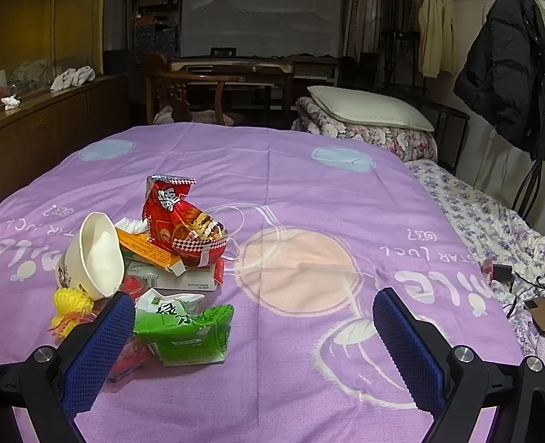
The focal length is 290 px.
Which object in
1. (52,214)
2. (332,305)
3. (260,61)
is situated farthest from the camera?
(260,61)

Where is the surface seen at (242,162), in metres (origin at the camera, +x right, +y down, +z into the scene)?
(-0.062, -0.125, 0.599)

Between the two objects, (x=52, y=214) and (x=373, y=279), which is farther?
(x=52, y=214)

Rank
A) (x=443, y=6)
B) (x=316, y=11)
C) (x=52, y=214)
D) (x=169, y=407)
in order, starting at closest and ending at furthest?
(x=169, y=407) < (x=52, y=214) < (x=443, y=6) < (x=316, y=11)

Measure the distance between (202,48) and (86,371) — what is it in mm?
3514

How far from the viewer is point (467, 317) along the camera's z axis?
0.282 metres

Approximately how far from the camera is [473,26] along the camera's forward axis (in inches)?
46.55

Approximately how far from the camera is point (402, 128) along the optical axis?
1408mm

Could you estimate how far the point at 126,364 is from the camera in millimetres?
209

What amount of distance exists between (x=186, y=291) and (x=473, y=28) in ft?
6.851

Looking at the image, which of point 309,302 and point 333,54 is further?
point 333,54

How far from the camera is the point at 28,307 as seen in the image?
23.5cm

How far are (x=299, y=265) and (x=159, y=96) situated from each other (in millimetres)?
1395

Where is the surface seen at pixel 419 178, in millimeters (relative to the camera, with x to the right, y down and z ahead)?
(693, -194, 1226)

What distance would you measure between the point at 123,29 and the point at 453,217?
11.839ft

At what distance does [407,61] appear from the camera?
185.6 cm

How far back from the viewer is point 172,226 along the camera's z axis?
10.44 inches

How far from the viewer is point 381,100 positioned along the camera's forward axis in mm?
1451

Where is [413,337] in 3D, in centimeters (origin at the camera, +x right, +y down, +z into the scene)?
(4.3, 3.6, 7.7)

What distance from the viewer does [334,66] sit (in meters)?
3.167

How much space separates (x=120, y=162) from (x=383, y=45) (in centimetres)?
287.8

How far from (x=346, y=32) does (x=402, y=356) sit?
11.368 feet

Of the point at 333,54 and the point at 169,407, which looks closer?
the point at 169,407
